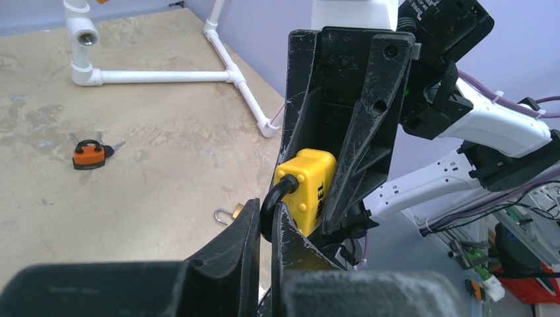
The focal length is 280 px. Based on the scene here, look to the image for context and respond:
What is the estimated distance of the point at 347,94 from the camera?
0.199m

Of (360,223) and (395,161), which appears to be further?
(395,161)

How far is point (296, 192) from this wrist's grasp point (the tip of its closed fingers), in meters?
0.017

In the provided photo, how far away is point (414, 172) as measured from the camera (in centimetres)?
52.7

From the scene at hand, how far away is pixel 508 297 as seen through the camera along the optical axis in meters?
2.287

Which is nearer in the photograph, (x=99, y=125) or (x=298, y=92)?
(x=298, y=92)

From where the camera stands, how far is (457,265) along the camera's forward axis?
854 mm

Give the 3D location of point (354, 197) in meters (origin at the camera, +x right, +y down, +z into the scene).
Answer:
(0.046, 0.024, 0.189)

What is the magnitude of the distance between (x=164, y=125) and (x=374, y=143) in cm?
53.0

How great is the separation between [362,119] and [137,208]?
45.9 cm

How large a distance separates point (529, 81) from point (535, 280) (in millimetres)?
2369

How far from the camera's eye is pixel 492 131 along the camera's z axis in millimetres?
351

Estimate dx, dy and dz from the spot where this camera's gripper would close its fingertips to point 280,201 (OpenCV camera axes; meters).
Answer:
(0.006, -0.004, -0.004)

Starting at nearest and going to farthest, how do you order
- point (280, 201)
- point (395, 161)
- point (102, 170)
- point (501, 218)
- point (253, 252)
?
point (253, 252) < point (280, 201) < point (102, 170) < point (395, 161) < point (501, 218)

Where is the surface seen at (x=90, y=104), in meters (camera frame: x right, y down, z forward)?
(-0.383, -0.112, 0.553)

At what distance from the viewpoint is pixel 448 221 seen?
0.801 m

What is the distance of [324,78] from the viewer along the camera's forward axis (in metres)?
0.202

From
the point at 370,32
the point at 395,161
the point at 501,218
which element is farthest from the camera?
the point at 501,218

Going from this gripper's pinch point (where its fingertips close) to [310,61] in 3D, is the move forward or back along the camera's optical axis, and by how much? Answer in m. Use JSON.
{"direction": "forward", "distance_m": 0.038}

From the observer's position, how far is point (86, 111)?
54.0 cm

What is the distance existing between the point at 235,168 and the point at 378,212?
320 mm

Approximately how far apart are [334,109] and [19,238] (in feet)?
1.554

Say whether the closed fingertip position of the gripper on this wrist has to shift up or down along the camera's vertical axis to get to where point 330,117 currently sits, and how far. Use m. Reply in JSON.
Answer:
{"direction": "up", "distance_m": 0.057}

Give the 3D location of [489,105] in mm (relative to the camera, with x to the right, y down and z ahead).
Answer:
(241, -65, 330)

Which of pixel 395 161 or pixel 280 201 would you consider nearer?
pixel 280 201

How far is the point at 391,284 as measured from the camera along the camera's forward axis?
3.2 centimetres

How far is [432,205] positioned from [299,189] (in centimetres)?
79.8
